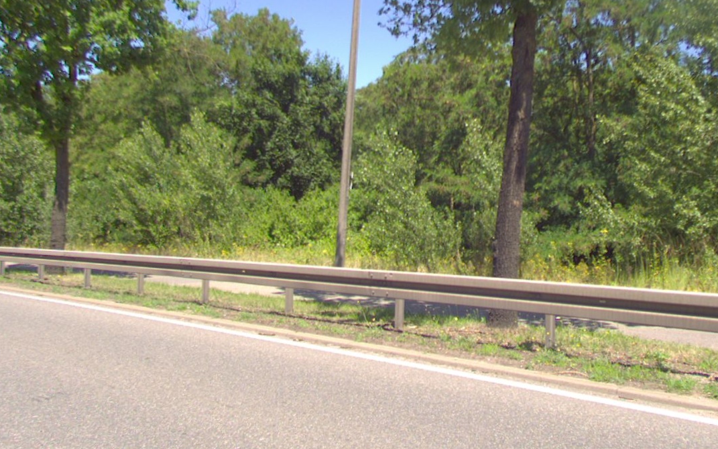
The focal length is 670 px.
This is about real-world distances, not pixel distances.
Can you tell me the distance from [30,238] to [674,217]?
1001 inches

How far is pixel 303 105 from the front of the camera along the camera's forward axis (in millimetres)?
33206

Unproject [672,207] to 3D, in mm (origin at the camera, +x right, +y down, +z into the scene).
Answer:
(6069, -314, 12609)

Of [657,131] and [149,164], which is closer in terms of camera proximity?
[657,131]

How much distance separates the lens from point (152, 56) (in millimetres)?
16545

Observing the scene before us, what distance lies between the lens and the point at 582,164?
777 inches

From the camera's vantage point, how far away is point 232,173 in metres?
27.5

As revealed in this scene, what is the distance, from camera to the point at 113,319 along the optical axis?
9712 mm

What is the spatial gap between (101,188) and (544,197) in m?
21.4

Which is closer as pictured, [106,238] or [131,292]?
[131,292]

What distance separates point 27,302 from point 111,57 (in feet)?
16.4

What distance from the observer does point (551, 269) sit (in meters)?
12.1

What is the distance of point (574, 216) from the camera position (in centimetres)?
1961

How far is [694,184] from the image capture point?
48.5ft

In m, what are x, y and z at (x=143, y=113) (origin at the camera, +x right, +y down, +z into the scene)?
(-10.28, -5.16, 32.58)

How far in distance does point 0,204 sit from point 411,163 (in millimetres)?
21157

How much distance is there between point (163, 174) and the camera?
2799 centimetres

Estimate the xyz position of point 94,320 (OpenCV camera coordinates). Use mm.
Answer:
(-3665, 1295, 9629)

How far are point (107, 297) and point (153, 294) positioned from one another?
3.09ft

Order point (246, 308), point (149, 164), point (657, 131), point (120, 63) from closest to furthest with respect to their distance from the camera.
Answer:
point (246, 308), point (657, 131), point (120, 63), point (149, 164)

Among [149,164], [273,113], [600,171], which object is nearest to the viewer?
[600,171]

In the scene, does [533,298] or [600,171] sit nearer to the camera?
[533,298]

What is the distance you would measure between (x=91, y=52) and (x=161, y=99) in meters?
17.0
